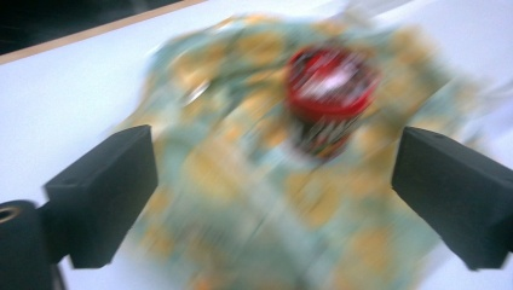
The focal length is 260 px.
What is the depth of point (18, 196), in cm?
22.1
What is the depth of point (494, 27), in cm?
32.2
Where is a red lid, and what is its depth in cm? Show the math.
Position in the image: (332, 80)
Edges: (287, 83), (376, 83)
Size in the image = 376 - 287 = 89 px
Actual size ≈ 6.2 cm
Depth = focal length · actual size / size in the image = 260 · 6.2 / 89 = 18.1 cm
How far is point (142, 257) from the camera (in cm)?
18.9
